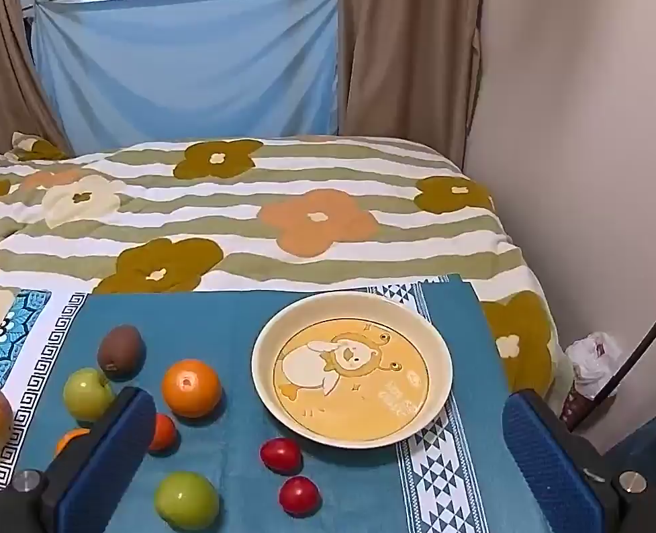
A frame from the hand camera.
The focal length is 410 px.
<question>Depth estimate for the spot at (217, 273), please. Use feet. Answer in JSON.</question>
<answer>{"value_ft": 3}</answer>
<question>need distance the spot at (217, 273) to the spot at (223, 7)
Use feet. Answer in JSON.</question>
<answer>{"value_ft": 4}</answer>
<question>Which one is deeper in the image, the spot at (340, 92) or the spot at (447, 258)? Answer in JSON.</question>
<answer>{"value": "spot at (340, 92)"}</answer>
